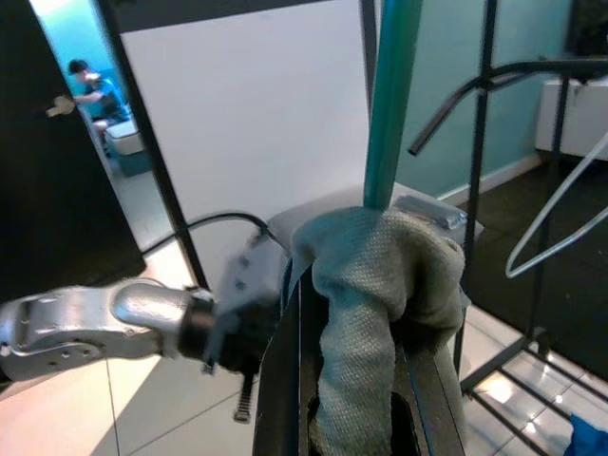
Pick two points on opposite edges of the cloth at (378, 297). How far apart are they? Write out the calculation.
Physical size ≈ 3.8 cm
Opposite edges: (371, 210), (390, 434)
Apparent size = sqrt((390 - 371)^2 + (434 - 210)^2) = 225 px
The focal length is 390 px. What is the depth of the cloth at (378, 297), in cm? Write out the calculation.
Distance from the camera = focal length * physical size / apparent size = 390 * 3.8 / 225 = 6.6 cm
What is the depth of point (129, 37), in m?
0.895
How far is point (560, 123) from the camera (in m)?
0.749
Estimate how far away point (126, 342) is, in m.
0.309
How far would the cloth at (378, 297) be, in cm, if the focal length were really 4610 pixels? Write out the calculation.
Distance from the camera = focal length * physical size / apparent size = 4610 * 3.8 / 225 = 77.9 cm
